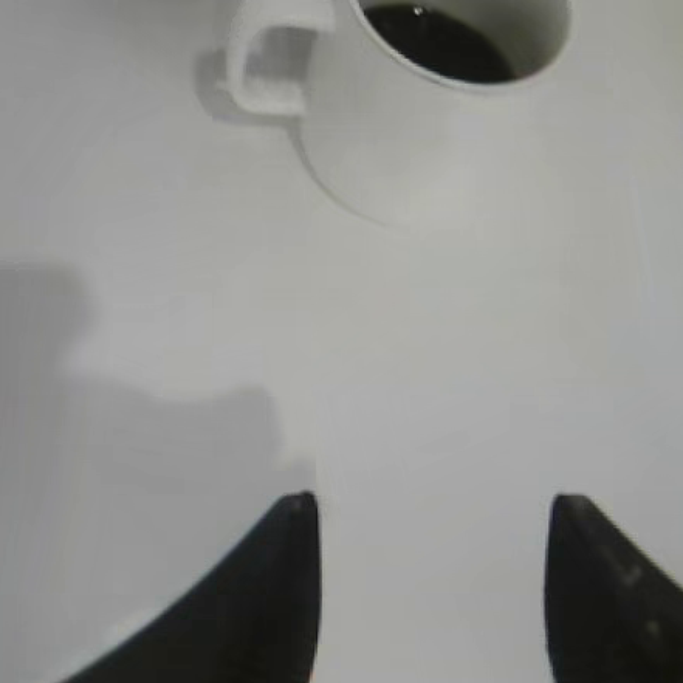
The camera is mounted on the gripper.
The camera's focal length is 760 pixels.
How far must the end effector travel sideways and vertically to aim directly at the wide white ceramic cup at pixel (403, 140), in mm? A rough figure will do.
left: 7 mm, up: 44 mm
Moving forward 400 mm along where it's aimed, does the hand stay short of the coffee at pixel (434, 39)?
nope
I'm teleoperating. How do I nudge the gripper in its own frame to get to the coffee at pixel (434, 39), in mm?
right: 4 mm, up: 77 mm, forward: 220 mm
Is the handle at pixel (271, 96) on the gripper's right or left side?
left
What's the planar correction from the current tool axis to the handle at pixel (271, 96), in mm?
left: 58 mm, up: 57 mm
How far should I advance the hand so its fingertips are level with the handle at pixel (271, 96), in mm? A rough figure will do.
204 mm
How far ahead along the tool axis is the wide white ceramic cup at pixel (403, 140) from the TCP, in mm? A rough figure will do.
172 mm
